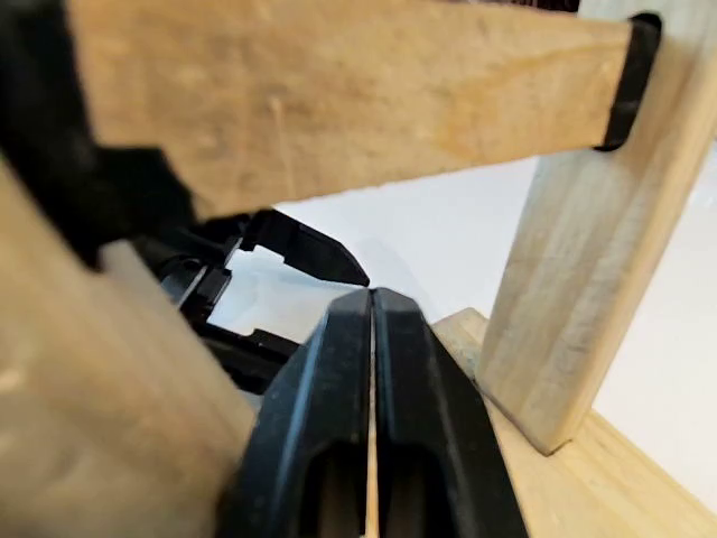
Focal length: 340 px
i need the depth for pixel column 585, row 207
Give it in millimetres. About 90 millimetres
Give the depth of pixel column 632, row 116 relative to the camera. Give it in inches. About 2.9 inches
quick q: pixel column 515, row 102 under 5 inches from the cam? Yes
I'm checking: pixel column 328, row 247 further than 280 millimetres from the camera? No
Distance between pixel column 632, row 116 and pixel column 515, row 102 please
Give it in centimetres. About 3.2 centimetres
